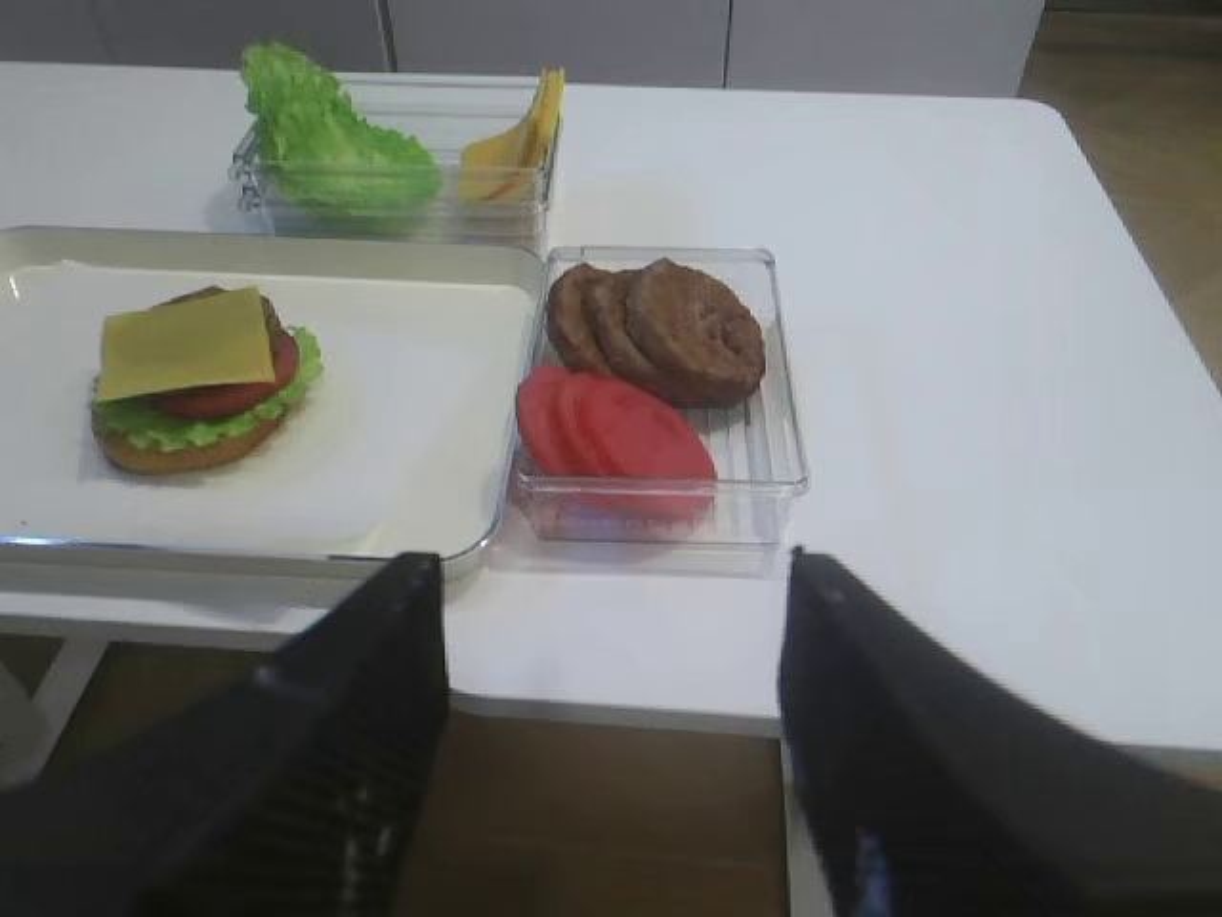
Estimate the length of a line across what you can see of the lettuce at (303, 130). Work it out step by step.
True size ≈ 12.0 cm
Edge pixels: (246, 86), (403, 207)
Size in the image = √((403 − 246)² + (207 − 86)²) = 198 px
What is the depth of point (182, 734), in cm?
7.4
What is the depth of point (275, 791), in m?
0.066
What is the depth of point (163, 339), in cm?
49.5
